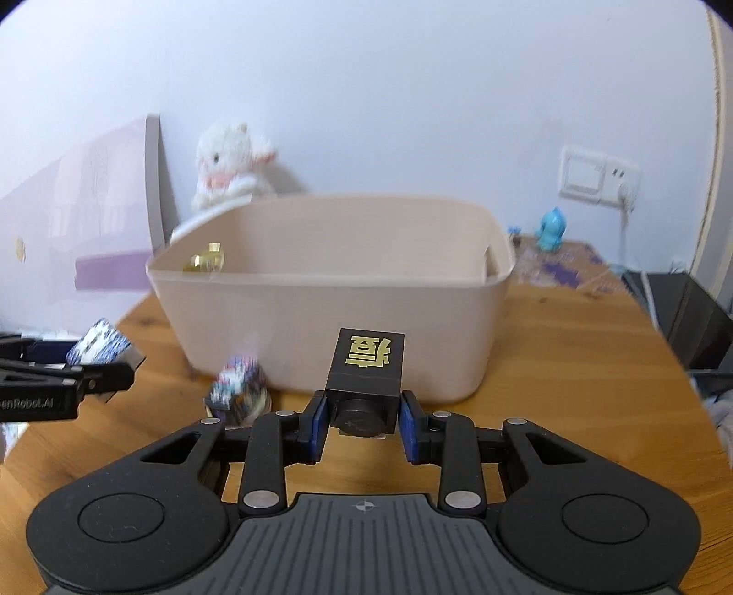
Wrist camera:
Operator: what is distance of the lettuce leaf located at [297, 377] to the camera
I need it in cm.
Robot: I can't tell, because I don't see any lettuce leaf.
Operator: Point to the wall socket, then give the depth in cm.
Robot: [595, 179], 49.1 cm
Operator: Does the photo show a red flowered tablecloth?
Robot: No.
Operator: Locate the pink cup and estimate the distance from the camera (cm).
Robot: I can't find the pink cup in this picture.
Operator: Where in the image can you see the blue figurine?
Robot: [552, 228]
